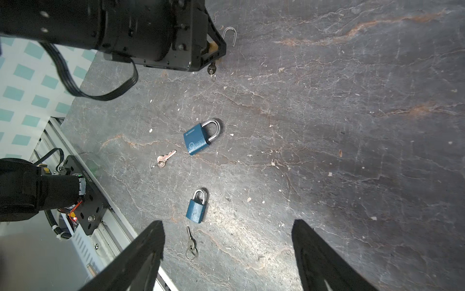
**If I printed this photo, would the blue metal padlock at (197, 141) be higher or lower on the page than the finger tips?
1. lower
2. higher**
2. higher

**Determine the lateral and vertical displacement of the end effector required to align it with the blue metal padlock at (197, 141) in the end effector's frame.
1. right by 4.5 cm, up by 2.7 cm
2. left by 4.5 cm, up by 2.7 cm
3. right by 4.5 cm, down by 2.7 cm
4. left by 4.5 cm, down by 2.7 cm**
4. left by 4.5 cm, down by 2.7 cm

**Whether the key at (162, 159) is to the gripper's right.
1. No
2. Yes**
1. No

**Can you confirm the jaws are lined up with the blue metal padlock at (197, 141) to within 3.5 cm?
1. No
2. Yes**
1. No

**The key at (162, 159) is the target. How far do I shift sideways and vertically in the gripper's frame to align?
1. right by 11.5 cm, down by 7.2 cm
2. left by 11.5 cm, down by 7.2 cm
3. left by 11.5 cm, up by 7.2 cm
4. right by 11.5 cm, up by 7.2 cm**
2. left by 11.5 cm, down by 7.2 cm

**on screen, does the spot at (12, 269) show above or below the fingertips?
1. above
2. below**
2. below

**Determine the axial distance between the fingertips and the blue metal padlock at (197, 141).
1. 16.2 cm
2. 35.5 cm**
1. 16.2 cm

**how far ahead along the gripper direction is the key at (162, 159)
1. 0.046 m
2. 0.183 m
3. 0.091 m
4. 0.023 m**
2. 0.183 m

